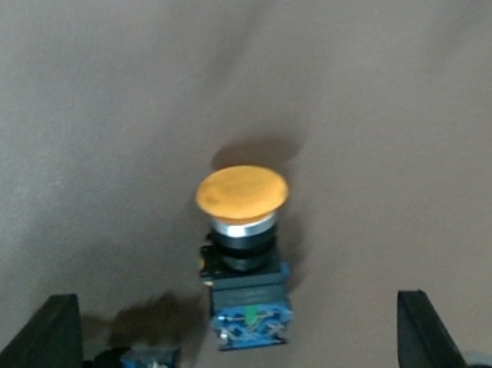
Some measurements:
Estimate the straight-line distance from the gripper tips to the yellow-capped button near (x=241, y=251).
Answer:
7.0 cm
